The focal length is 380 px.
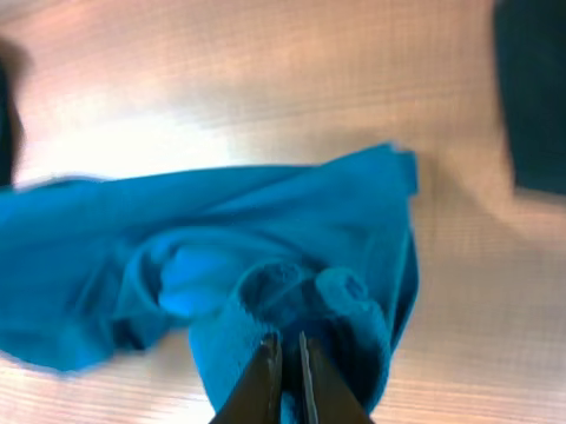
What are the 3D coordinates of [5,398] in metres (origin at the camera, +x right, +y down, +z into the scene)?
(-0.370, 0.249, 0.521)

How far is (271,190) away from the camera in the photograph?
0.361 metres

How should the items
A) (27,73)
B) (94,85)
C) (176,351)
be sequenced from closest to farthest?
(176,351) → (94,85) → (27,73)

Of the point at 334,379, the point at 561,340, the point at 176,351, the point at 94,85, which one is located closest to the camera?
the point at 334,379

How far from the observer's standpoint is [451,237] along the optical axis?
333 mm

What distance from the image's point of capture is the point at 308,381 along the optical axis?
6.8 cm

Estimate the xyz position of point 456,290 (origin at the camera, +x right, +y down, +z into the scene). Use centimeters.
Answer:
(15.2, 6.9, 32.7)

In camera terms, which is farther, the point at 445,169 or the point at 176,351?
the point at 176,351

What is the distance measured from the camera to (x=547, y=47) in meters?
0.311

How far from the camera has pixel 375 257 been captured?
1.045 feet

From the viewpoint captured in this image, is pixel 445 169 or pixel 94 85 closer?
pixel 445 169

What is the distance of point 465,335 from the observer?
32.1 centimetres

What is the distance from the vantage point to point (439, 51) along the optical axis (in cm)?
35.3

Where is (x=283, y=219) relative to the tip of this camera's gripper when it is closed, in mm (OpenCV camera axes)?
(-3, -28, 257)

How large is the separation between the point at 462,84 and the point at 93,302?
43.1cm

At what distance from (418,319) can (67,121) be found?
506 mm

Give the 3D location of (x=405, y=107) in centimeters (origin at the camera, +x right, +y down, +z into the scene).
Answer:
(11.7, -10.0, 36.0)

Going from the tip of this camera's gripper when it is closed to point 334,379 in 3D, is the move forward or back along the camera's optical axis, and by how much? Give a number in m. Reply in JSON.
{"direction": "back", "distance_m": 0.027}

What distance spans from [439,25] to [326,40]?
0.112m

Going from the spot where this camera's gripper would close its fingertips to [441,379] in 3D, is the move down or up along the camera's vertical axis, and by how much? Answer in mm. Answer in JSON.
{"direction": "down", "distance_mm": 111}

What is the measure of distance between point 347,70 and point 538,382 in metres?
0.327

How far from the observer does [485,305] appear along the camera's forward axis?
1.043ft

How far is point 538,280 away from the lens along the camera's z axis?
30.5cm

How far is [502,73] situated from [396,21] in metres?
0.114

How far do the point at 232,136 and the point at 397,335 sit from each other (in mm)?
267

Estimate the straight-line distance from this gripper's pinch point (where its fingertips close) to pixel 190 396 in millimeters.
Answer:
376
